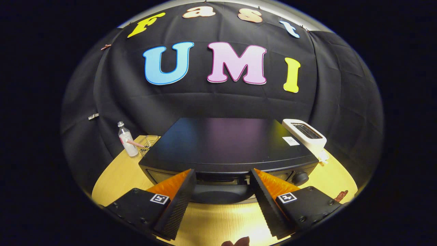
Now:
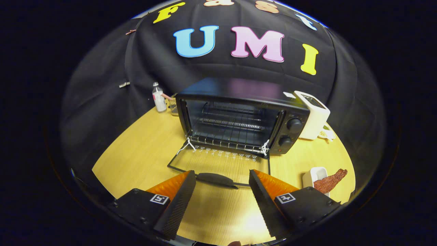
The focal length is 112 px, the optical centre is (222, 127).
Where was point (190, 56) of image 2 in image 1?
[161, 84]
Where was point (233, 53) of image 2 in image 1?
[210, 78]
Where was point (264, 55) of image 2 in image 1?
[244, 78]
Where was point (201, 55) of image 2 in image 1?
[172, 81]
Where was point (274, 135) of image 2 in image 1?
hidden
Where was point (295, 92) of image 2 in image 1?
[284, 121]
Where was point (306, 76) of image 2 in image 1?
[289, 95]
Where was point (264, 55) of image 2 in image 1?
[244, 77]
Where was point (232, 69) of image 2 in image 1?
[208, 99]
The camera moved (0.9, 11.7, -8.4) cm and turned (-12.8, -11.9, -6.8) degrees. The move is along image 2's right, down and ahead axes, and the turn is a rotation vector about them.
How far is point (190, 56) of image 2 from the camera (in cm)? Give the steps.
In image 1: (161, 84)
Lens distortion: too large to triangulate
Estimated depth: about 59.8 cm
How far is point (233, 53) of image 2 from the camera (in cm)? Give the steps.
In image 1: (210, 78)
Lens distortion: too large to triangulate
Estimated depth: about 56.6 cm
